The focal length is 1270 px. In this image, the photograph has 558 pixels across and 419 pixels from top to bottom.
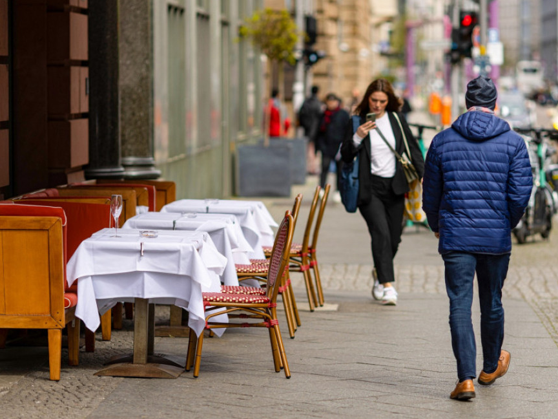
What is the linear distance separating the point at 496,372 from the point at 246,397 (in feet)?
5.08

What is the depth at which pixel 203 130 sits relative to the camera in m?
20.4

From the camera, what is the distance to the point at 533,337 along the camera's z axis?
9.32m

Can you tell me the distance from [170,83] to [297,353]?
9.03 m

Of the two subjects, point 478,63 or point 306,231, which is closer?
point 306,231

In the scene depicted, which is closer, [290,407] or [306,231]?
[290,407]

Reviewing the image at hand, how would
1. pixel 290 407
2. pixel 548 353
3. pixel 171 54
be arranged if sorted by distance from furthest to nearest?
pixel 171 54 > pixel 548 353 > pixel 290 407

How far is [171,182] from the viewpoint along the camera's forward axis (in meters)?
11.4

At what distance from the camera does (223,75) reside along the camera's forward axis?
22932mm

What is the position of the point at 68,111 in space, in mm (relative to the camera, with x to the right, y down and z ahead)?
(-1969, -914, 11856)

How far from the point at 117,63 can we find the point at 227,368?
13.8ft

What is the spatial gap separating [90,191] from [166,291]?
2343 millimetres

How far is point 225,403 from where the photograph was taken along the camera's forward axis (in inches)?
276

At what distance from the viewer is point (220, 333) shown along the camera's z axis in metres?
8.33

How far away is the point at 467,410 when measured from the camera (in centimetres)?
697

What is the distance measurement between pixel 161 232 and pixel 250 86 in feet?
60.0

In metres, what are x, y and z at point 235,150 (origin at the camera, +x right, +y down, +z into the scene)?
(-0.81, -1.09, 23.67)

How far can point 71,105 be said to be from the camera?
11.9 meters

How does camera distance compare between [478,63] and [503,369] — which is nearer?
[503,369]

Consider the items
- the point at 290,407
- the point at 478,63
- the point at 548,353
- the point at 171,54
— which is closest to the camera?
the point at 290,407

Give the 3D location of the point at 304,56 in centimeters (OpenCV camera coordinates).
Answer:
(63, -374, 3113)

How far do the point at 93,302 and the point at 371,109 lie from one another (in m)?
3.89

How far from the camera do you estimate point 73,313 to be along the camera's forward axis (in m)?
7.79
